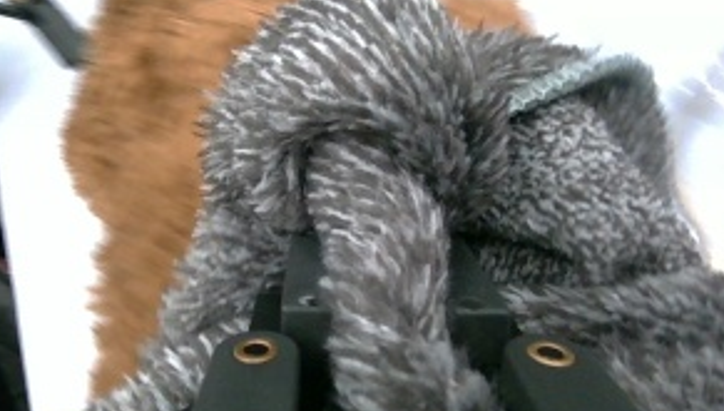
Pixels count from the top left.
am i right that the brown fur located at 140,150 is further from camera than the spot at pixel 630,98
Yes.
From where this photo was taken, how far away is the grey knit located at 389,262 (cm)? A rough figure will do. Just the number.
8
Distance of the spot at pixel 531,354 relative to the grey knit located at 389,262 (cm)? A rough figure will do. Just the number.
2
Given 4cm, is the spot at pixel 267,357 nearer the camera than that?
No.
